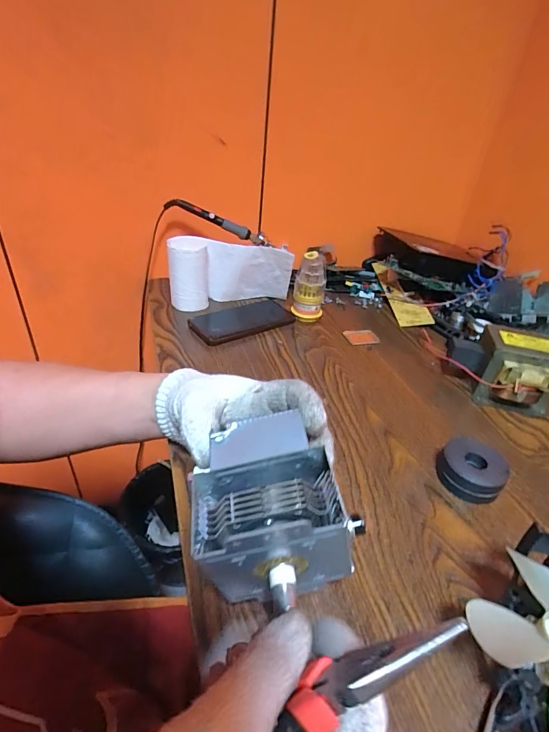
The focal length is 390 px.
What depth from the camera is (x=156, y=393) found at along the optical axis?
14.62 inches

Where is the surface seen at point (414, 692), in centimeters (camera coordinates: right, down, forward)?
(9.1, 21.2, 25.2)

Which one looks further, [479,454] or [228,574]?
[479,454]

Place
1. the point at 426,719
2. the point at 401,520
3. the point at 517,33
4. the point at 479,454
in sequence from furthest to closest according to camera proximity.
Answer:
1. the point at 517,33
2. the point at 479,454
3. the point at 401,520
4. the point at 426,719

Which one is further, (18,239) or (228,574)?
(18,239)

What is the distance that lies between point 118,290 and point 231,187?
1.171ft

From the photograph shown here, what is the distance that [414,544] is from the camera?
13.37 inches

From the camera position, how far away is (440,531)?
0.351m

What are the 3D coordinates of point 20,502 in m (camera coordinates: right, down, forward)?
(-0.337, 0.180, 0.515)

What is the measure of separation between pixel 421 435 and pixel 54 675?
41.9cm

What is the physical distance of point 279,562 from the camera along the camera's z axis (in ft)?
0.795

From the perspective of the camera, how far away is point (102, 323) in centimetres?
79.0

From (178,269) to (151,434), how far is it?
0.315m

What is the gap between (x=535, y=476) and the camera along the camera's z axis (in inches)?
16.21

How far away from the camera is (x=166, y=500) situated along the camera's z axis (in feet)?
3.304

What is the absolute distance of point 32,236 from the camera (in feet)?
2.316

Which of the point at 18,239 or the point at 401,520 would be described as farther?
the point at 18,239

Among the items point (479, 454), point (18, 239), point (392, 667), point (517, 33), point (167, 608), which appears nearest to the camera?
point (392, 667)

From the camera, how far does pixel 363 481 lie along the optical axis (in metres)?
0.389

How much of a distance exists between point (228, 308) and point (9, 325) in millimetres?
408

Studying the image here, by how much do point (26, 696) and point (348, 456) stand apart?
0.329m

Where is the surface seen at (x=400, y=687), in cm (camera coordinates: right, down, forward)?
(8.2, 21.0, 25.4)

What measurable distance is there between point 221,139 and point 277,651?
0.768m
